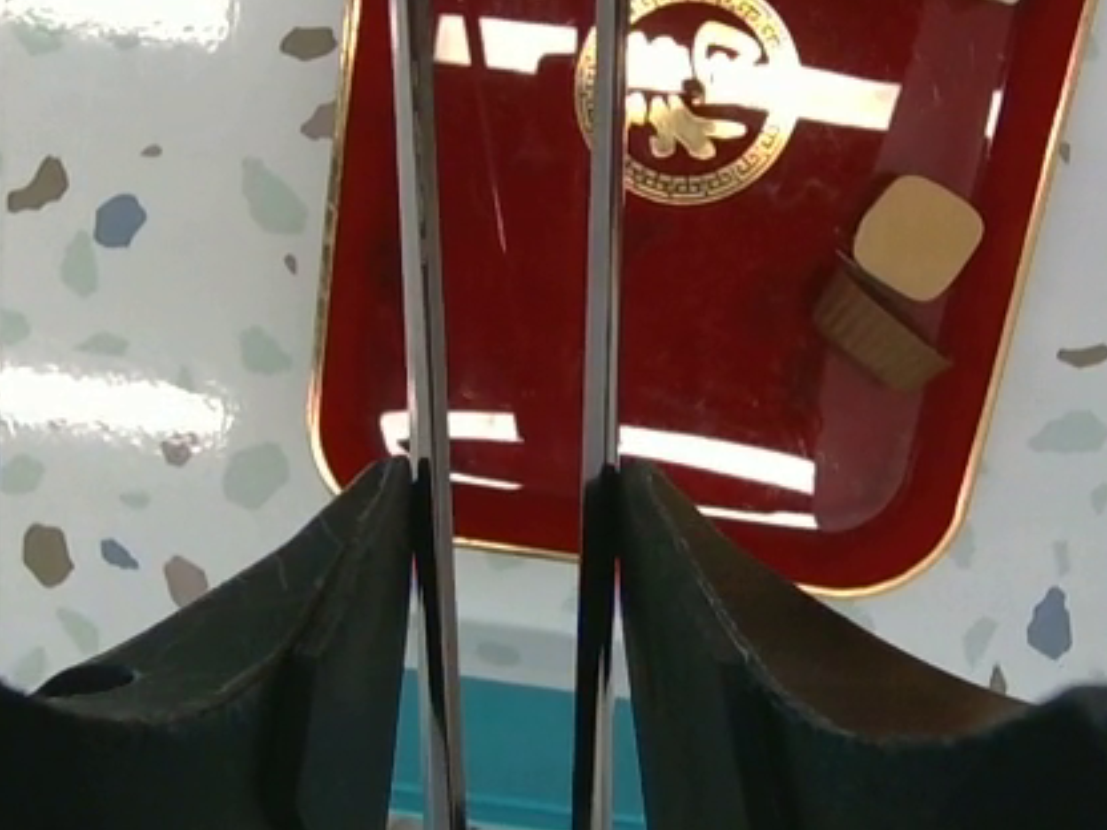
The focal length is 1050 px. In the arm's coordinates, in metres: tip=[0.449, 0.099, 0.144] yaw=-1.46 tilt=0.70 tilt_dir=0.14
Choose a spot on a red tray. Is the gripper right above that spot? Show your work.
Red tray: pixel (836, 477)
Spot straight below the gripper: (531, 347)
Error right in the picture ≈ 0.083 m
Error up in the picture ≈ -0.035 m
Picture right, in the arm's axes = (cos(yaw), sin(yaw)) = (cos(-1.46), sin(-1.46)) = (0.111, -0.994)
Picture up, in the arm's axes = (-sin(yaw), cos(yaw)) = (0.994, 0.111)
Move = error right × picture right + error up × picture up = 0.083 × (0.111, -0.994) + (-0.035) × (0.994, 0.111) = (-0.026, -0.086) m
New position = tip + move = (0.449, 0.099) + (-0.026, -0.086) = (0.423, 0.013) m
Distance to move = √((-0.026)² + (-0.086)²) = 0.090 m
Lined up (within 0.02 m)? 0.090 ≥ 0.02, so no
